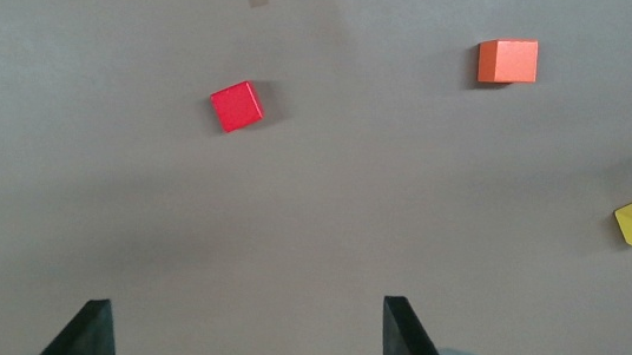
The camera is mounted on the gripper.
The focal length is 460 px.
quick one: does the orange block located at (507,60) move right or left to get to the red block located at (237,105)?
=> Left
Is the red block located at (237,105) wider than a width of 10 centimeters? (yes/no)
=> No
